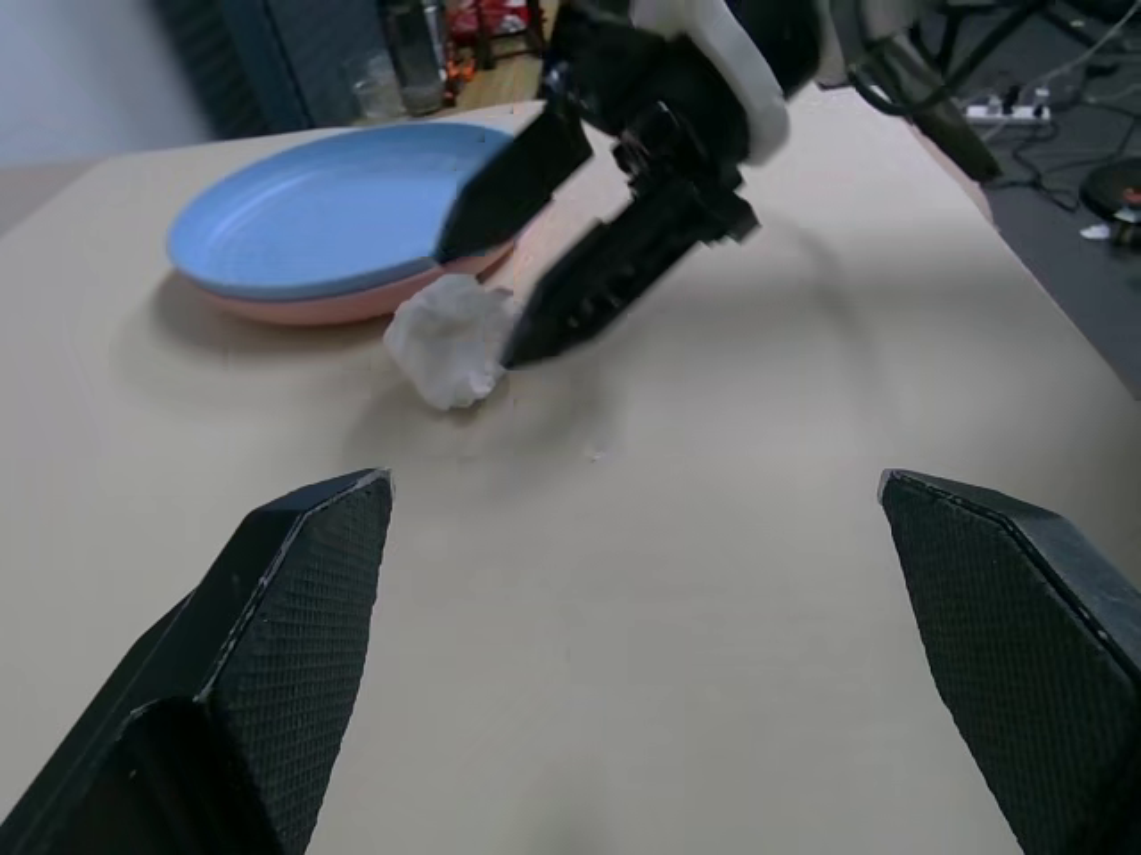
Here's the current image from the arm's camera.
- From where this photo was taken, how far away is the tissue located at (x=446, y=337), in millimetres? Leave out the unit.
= 272
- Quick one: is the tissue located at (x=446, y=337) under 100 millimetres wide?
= Yes
